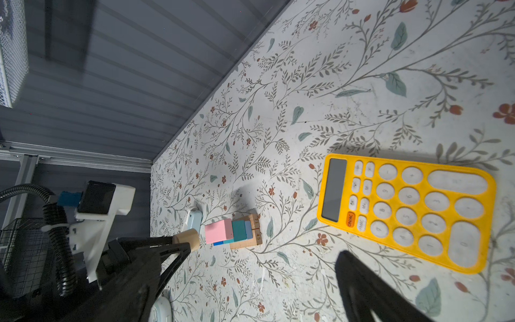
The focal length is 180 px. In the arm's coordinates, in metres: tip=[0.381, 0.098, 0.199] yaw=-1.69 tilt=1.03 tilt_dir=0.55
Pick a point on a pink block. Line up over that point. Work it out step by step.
Pink block: at (219, 230)
Spot straight below the gripper: (351, 232)
Gap right in the picture ≈ -0.181 m
Gap up in the picture ≈ -0.007 m
Picture right, in the arm's axes = (cos(yaw), sin(yaw)) = (cos(-1.69), sin(-1.69)) = (-0.119, -0.993)
Picture up, in the arm's axes = (-sin(yaw), cos(yaw)) = (0.993, -0.119)
Move = gap right × picture right + gap up × picture up = -0.181 × (-0.119, -0.993) + (-0.007) × (0.993, -0.119) = (0.015, 0.181) m
Target = tip + move = (0.381, 0.098) + (0.015, 0.181) = (0.396, 0.279) m
Distance to move = √(0.015² + 0.181²) = 0.182 m
Lined up before the move (within 0.02 m)? 0.182 ≥ 0.02, so no
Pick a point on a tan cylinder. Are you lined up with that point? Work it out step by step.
Tan cylinder: at (188, 236)
Spot straight below the gripper: (351, 232)
Gap right in the picture ≈ -0.197 m
Gap up in the picture ≈ -0.012 m
Picture right, in the arm's axes = (cos(yaw), sin(yaw)) = (cos(-1.69), sin(-1.69)) = (-0.119, -0.993)
Picture up, in the arm's axes = (-sin(yaw), cos(yaw)) = (0.993, -0.119)
Move = gap right × picture right + gap up × picture up = -0.197 × (-0.119, -0.993) + (-0.012) × (0.993, -0.119) = (0.012, 0.197) m
Target = tip + move = (0.381, 0.098) + (0.012, 0.197) = (0.393, 0.295) m
Distance to move = √(0.012² + 0.197²) = 0.197 m
Lined up (within 0.02 m)? 0.197 ≥ 0.02, so no
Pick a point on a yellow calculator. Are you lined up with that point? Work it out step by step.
Yellow calculator: at (419, 207)
Spot straight below the gripper: (351, 232)
Gap right in the picture ≈ 0.063 m
Gap up in the picture ≈ 0.026 m
Picture right, in the arm's axes = (cos(yaw), sin(yaw)) = (cos(-1.69), sin(-1.69)) = (-0.119, -0.993)
Picture up, in the arm's axes = (-sin(yaw), cos(yaw)) = (0.993, -0.119)
Move = gap right × picture right + gap up × picture up = 0.063 × (-0.119, -0.993) + 0.026 × (0.993, -0.119) = (0.018, -0.066) m
Target = tip + move = (0.381, 0.098) + (0.018, -0.066) = (0.399, 0.032) m
Distance to move = √(0.018² + (-0.066)²) = 0.068 m
Lined up (within 0.02 m)? 0.068 ≥ 0.02, so no
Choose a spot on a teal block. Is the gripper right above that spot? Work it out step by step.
Teal block: at (238, 225)
Spot straight below the gripper: (351, 232)
Gap right in the picture ≈ -0.166 m
Gap up in the picture ≈ 0.001 m
Picture right, in the arm's axes = (cos(yaw), sin(yaw)) = (cos(-1.69), sin(-1.69)) = (-0.119, -0.993)
Picture up, in the arm's axes = (-sin(yaw), cos(yaw)) = (0.993, -0.119)
Move = gap right × picture right + gap up × picture up = -0.166 × (-0.119, -0.993) + 0.001 × (0.993, -0.119) = (0.021, 0.165) m
Target = tip + move = (0.381, 0.098) + (0.021, 0.165) = (0.402, 0.263) m
Distance to move = √(0.021² + 0.165²) = 0.166 m
Lined up (within 0.02 m)? 0.166 ≥ 0.02, so no
